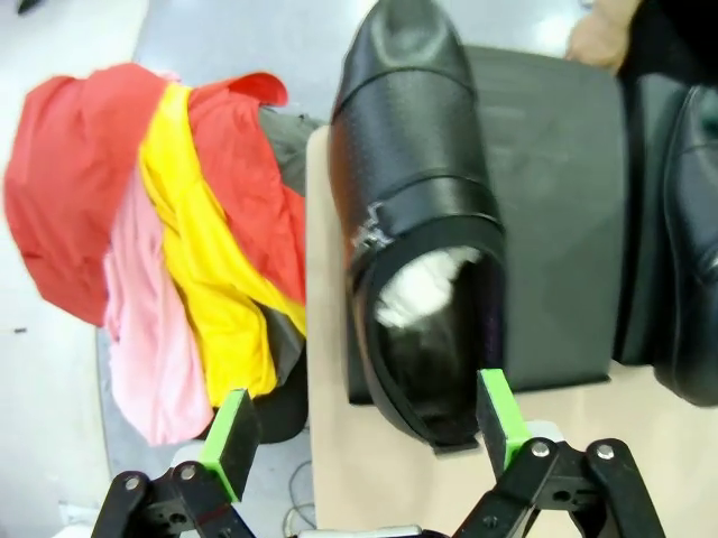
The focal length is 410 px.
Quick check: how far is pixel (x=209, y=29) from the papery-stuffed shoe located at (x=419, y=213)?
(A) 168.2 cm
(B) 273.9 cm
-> A
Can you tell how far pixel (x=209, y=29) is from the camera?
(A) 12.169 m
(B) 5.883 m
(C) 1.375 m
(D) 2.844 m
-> C
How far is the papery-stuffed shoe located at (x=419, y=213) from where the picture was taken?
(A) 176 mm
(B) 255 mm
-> A
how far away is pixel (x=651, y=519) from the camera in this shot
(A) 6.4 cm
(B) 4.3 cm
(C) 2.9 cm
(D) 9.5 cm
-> A
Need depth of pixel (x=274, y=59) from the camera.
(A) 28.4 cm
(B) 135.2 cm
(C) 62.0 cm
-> B
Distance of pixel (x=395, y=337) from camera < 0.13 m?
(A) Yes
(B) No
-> B
